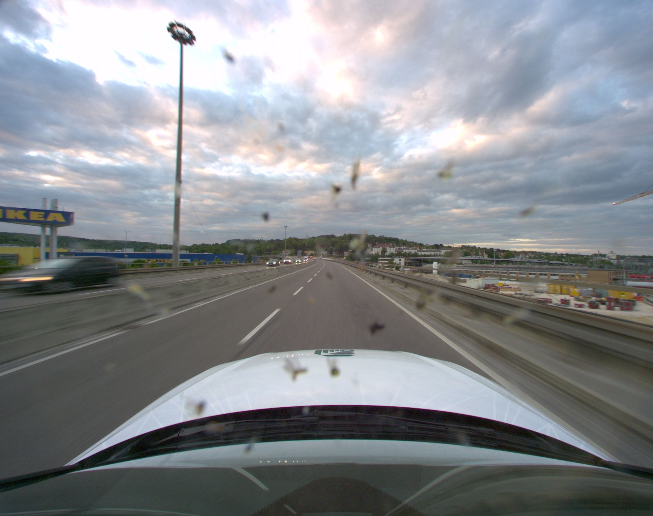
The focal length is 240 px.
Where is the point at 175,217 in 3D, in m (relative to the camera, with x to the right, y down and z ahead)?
(-20.07, -4.99, 31.51)

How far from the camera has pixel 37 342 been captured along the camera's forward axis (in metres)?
4.37

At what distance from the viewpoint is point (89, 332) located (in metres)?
5.05

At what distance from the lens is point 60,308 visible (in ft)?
17.0

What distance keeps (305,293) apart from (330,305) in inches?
124

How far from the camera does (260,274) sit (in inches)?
757

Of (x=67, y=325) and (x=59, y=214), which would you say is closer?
(x=67, y=325)

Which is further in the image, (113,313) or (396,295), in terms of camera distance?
(396,295)

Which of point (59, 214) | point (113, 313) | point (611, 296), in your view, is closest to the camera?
point (113, 313)

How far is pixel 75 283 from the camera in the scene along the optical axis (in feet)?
35.6

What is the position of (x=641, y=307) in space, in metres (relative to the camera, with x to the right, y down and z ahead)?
(59.08, 9.46, 46.48)

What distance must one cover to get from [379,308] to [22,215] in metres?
84.9

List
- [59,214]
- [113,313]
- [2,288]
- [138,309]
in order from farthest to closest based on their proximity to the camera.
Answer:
[59,214] > [2,288] > [138,309] > [113,313]

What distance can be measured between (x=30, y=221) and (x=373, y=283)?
8128cm

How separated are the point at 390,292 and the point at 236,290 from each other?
7475 millimetres

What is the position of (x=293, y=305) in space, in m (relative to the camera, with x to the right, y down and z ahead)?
(-1.24, 1.58, 8.00)

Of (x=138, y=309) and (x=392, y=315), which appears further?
(x=138, y=309)

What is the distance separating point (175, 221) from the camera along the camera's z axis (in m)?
31.5

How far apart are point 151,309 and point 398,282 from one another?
989 cm

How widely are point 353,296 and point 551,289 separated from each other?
8006 cm

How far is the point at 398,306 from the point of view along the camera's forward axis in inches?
296

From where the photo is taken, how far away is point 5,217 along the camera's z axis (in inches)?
2087

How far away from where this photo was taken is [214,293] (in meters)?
10.7
